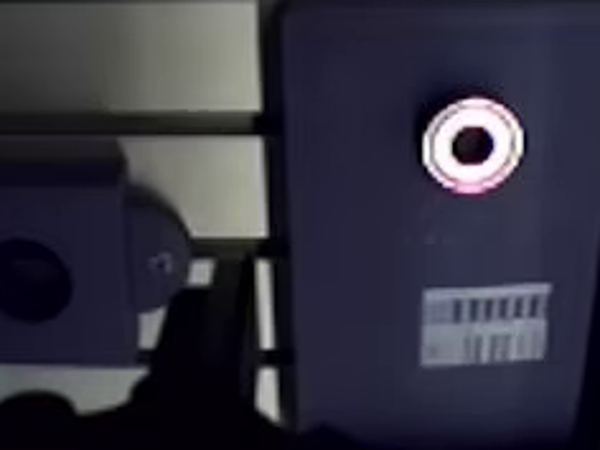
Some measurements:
Q1. What's the distance to the white label from the camera position (inches)? Format: JSON
A1. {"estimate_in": 14.8}

Q2. Measure how far the dark tray located at x=347, y=260 and the bearing located at x=474, y=141 are from each other. Use inches. Format: JSON
A2. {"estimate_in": 2.6}

Q3. what's the real distance the white label located at x=486, y=324 to the housing located at x=26, y=265
Use inches. Format: JSON
A3. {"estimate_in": 7.0}

